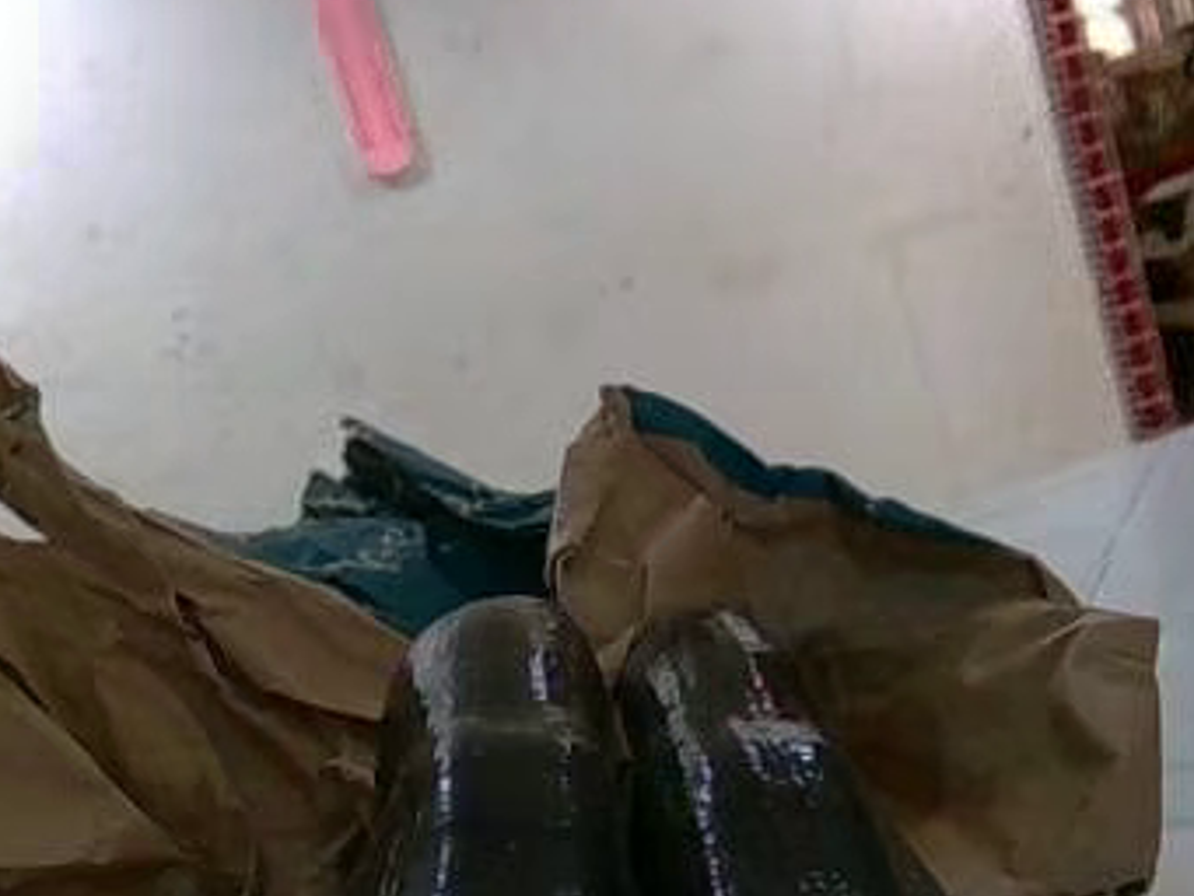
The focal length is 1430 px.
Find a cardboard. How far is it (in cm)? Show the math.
Pixel: (989, 701)
Endpoints: (597, 417), (1154, 859)
Apparent size = sqrt((1154 - 597)^2 + (859 - 417)^2) = 711 px
Real size ≈ 5.2 cm
Distance from the camera = focal length * real size / apparent size = 1430 * 5.2 / 711 = 10.5 cm
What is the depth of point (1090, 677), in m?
0.103
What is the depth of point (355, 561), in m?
0.120
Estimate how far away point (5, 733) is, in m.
0.112
